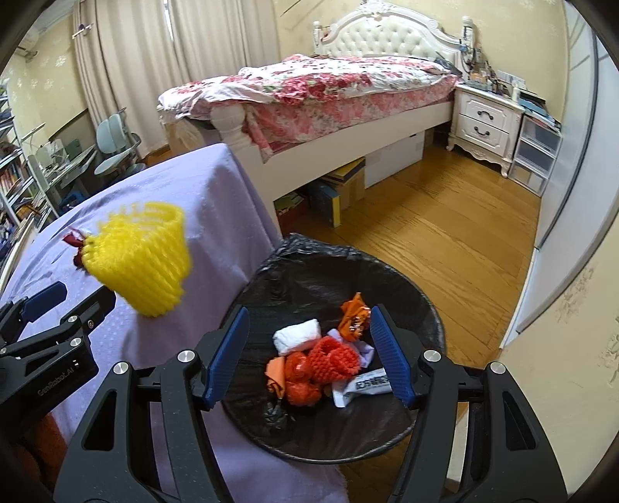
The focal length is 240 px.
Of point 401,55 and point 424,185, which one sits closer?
point 424,185

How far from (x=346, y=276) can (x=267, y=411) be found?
0.697 ft

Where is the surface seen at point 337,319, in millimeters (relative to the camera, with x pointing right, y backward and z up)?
(39, -329, -99)

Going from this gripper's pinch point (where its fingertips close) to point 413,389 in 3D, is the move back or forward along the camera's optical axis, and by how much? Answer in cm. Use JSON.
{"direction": "back", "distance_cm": 6.9}

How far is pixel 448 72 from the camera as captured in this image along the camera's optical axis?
109.4cm

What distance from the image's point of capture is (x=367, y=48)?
1.721m

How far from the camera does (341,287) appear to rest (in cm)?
33.5

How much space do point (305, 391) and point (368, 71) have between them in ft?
3.640

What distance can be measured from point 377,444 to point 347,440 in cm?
3.3

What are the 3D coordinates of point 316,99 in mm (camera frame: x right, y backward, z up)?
(18, -656, 481)

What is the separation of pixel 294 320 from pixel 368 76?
3.096 ft

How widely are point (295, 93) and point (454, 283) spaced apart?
0.858 meters

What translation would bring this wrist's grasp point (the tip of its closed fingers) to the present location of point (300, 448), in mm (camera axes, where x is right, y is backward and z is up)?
(-11, -45, -159)

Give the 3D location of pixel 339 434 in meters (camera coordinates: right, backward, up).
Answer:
(0.031, -0.196, -0.195)

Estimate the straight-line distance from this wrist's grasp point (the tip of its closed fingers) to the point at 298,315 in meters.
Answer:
0.213

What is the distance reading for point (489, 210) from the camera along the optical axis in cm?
103.4

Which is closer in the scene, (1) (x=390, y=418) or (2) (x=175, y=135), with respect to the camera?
(1) (x=390, y=418)

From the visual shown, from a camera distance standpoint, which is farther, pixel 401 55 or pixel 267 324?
pixel 401 55

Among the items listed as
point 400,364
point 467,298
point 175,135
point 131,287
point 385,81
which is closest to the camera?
point 400,364

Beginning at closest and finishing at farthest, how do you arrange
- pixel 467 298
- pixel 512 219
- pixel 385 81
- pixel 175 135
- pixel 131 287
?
pixel 131 287 → pixel 467 298 → pixel 385 81 → pixel 512 219 → pixel 175 135

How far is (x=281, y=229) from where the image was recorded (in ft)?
3.505

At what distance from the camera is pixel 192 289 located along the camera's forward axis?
198mm

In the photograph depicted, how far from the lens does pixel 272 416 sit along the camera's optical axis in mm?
237

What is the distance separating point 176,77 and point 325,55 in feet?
5.696

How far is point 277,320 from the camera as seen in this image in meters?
0.323

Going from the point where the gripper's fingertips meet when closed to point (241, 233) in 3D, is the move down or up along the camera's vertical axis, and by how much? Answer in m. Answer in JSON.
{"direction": "up", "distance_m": 0.061}

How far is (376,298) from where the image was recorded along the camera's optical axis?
309 mm
